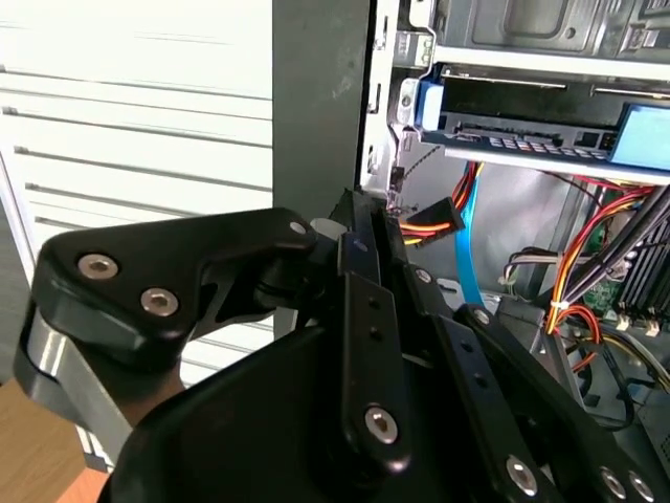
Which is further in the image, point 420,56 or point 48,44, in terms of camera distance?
point 48,44

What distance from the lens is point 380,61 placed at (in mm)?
148

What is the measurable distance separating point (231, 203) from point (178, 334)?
33.7cm

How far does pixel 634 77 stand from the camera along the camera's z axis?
14.2 cm

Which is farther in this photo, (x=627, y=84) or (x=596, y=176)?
(x=596, y=176)

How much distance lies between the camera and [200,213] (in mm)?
407

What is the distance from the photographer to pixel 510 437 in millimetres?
69

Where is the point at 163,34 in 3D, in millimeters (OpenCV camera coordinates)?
(-140, -177, 338)

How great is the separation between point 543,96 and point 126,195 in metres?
0.40

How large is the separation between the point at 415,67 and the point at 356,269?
9.5 cm

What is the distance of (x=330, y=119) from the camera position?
6.19 inches

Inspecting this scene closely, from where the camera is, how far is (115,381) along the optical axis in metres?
0.07

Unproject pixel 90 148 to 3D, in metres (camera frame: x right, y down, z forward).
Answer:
(-0.241, -0.100, 0.407)

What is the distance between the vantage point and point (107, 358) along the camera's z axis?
0.07m

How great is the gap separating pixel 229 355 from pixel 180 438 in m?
0.45

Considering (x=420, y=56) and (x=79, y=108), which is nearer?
(x=420, y=56)

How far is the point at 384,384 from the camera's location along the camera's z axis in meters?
0.07
